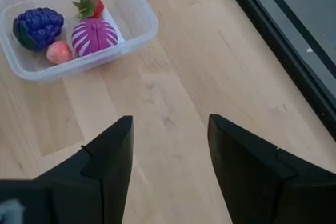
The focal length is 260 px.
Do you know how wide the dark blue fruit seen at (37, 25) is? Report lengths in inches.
roughly 2.2 inches
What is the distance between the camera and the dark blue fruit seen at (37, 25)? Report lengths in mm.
roughly 295 millimeters
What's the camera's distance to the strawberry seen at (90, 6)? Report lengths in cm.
roughly 33.6 centimeters
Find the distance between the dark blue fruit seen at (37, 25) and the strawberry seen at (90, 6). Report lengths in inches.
roughly 2.9 inches
